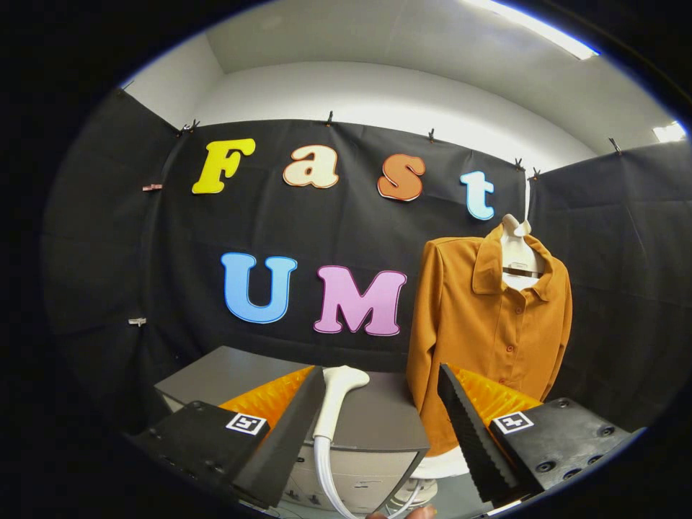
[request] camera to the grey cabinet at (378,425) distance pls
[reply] about 27.5 centimeters
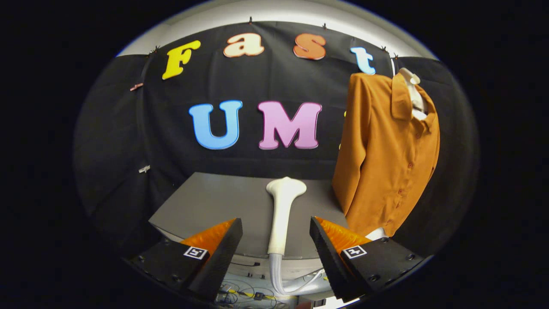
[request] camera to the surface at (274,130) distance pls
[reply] about 72.3 centimeters
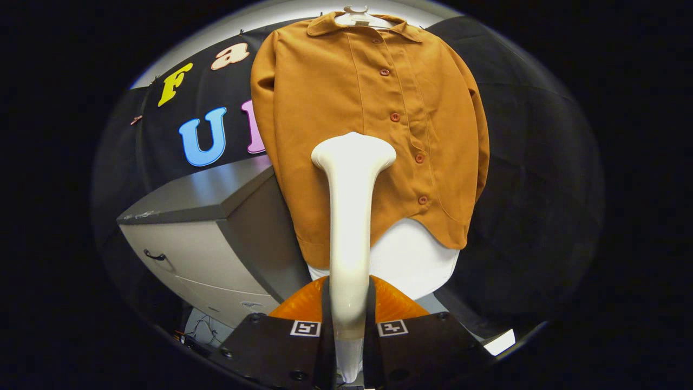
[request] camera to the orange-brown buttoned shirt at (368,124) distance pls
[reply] about 25.1 centimeters
